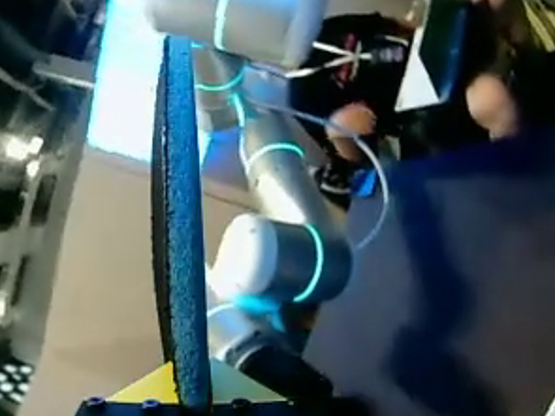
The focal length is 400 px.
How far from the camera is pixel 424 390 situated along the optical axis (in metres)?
0.571

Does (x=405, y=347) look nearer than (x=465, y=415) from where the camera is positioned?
No

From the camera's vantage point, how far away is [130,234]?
7.511 feet

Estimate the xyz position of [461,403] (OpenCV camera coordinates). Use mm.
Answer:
(278, 274, 480)

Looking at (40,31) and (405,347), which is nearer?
(405,347)

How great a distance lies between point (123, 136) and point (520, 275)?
1935 mm

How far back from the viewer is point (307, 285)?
46.7cm

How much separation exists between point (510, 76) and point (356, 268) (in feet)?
3.445

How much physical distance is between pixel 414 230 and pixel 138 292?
2.007 metres

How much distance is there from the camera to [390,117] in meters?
1.432

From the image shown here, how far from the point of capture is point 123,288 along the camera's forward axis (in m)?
2.335

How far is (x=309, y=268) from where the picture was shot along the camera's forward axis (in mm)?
463

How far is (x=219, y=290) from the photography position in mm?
461

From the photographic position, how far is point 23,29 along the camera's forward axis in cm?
462.8

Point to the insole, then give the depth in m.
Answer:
(185, 217), 0.083 m

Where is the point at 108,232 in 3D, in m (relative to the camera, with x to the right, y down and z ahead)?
(-1.025, 0.152, 2.267)

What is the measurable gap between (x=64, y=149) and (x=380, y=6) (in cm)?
589.6

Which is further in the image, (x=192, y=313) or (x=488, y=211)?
(x=488, y=211)
